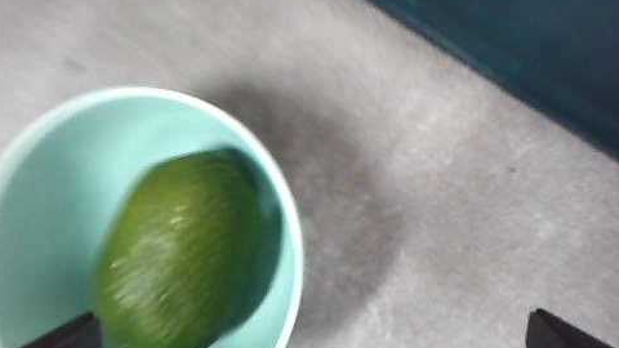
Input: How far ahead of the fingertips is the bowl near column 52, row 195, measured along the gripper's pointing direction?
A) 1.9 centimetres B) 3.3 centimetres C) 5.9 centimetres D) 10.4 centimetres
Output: D)
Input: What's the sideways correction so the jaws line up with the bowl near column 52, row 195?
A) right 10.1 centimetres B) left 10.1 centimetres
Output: B)
